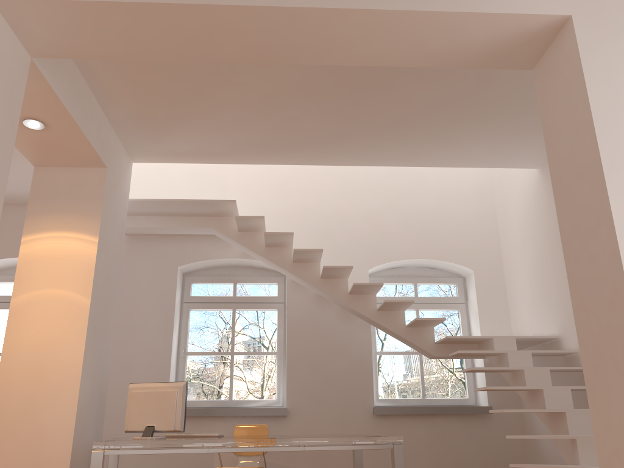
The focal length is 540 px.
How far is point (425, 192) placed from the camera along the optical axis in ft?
22.8

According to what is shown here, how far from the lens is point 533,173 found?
589 centimetres

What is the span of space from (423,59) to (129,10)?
175cm

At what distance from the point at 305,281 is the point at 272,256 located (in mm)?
453

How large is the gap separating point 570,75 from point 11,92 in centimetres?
316

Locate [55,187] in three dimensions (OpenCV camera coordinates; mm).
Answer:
(-2224, -398, 4678)

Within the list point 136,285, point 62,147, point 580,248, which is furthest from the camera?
point 136,285

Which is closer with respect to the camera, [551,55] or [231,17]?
[231,17]

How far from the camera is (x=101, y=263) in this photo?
15.2ft

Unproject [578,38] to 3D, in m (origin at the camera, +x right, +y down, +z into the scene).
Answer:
(1.46, -1.07, 2.96)

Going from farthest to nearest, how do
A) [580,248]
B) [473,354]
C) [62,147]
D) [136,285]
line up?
[136,285]
[473,354]
[62,147]
[580,248]

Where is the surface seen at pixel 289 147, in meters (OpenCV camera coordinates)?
(-0.22, -0.85, 5.27)

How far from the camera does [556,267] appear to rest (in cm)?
539

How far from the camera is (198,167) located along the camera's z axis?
6.91 metres

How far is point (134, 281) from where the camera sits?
6.39 metres

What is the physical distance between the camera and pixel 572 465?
3.62 meters

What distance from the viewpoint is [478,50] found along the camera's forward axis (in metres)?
3.29

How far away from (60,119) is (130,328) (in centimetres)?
294

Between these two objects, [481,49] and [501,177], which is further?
[501,177]

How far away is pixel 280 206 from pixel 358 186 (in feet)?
3.43

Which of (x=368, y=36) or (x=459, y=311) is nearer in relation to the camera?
(x=368, y=36)

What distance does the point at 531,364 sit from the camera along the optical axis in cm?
489

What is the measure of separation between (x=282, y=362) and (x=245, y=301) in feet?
2.88
